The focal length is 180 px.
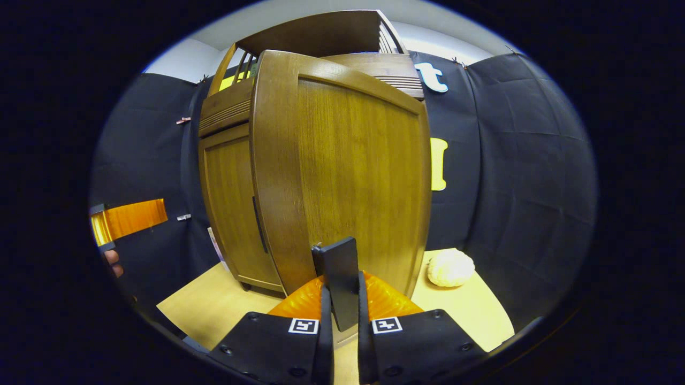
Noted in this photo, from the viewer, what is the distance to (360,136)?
16.0 cm

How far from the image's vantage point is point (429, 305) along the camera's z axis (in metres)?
0.398

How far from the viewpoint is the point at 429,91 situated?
71.3 cm

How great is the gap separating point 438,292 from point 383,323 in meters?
0.587

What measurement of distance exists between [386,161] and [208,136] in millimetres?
434

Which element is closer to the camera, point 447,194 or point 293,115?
point 293,115

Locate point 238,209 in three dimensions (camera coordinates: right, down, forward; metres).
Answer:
(-0.246, 0.033, 0.346)

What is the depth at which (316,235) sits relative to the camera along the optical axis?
0.435 ft

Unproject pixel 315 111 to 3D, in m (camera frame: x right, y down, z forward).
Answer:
(-0.022, -0.077, 0.120)

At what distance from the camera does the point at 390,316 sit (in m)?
0.068

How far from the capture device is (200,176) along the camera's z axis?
33.4 centimetres

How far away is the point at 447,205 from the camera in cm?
89.7

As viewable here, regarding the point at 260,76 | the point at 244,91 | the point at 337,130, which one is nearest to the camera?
the point at 260,76

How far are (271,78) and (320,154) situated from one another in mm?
78

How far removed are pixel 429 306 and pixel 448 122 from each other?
39.37 inches

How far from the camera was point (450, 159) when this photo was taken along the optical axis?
2.682ft

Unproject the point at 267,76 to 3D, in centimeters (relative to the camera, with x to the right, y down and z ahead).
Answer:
(-5.1, -9.2, 7.9)

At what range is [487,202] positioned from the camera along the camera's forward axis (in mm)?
773

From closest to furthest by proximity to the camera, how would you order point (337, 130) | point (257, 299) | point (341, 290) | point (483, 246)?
point (341, 290)
point (337, 130)
point (257, 299)
point (483, 246)

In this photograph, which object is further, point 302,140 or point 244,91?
point 244,91

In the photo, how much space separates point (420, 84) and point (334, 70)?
0.725 feet

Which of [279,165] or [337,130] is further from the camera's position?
[337,130]

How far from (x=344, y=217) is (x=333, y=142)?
77 mm
